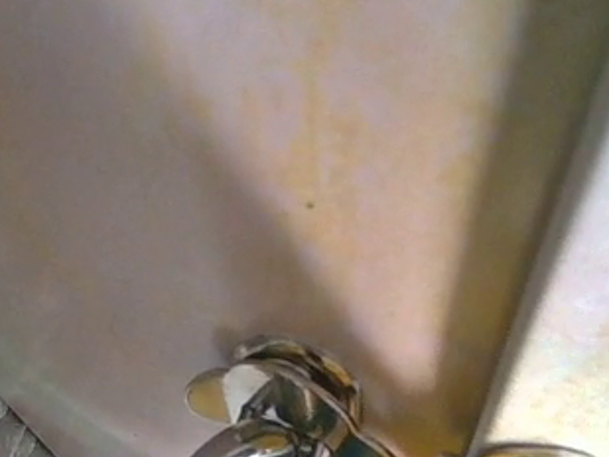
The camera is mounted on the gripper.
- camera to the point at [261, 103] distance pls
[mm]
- Looks like 53 mm.
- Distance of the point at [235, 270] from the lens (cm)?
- About 6.9 cm from the camera.
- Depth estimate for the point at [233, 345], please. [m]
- Estimated at 0.080 m.
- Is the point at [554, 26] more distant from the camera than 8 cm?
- nope
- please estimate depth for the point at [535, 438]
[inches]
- Looks like 2.7 in.
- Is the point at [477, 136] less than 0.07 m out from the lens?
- yep
